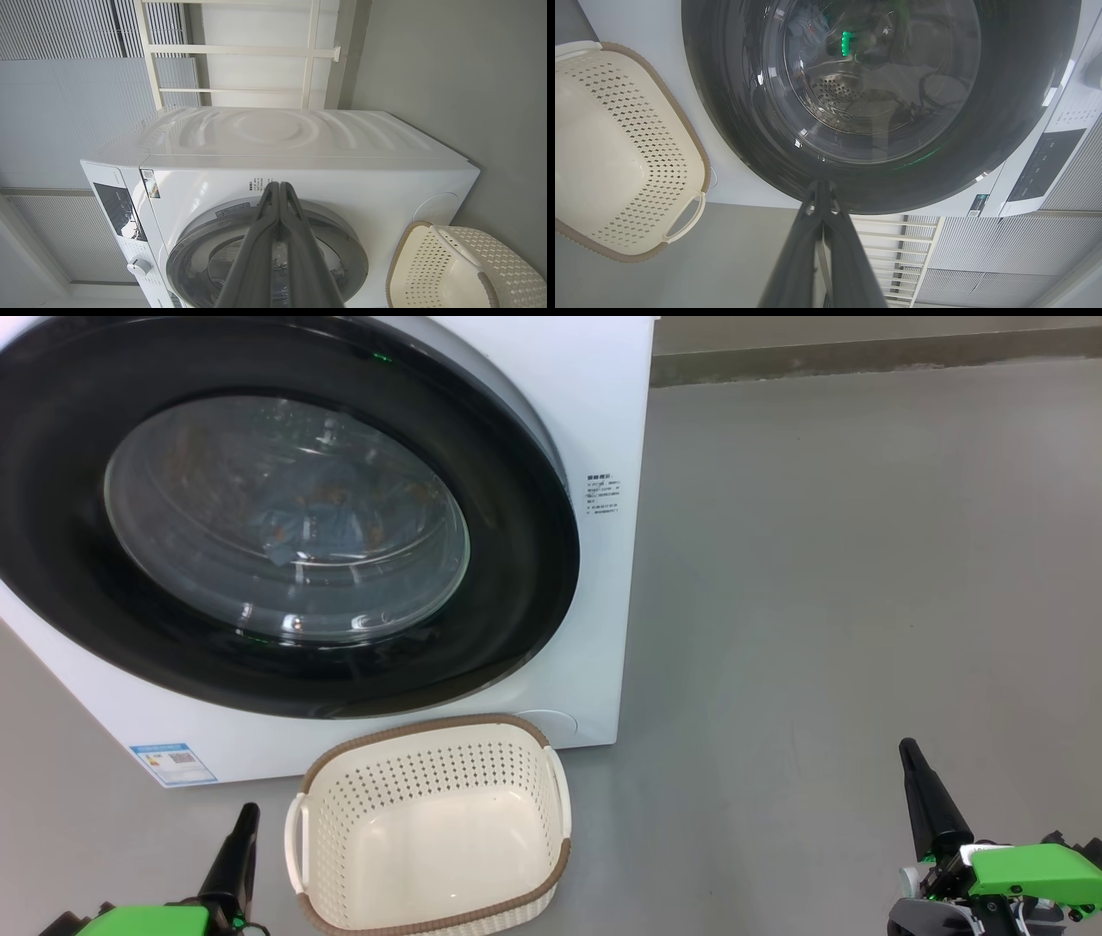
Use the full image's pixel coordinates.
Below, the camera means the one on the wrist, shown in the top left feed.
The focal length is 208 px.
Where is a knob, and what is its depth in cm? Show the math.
Pixel: (138, 266)
Opposite edges: (131, 259), (146, 274)
Apparent span = sqrt((146 - 131)^2 + (274 - 259)^2) = 21 px
True span: about 4.7 cm
Distance from the camera = focal length * true span / apparent span = 208 * 4.7 / 21 = 46.6 cm
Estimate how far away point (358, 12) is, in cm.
86.0
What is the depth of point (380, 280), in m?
0.527
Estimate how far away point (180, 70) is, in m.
0.984
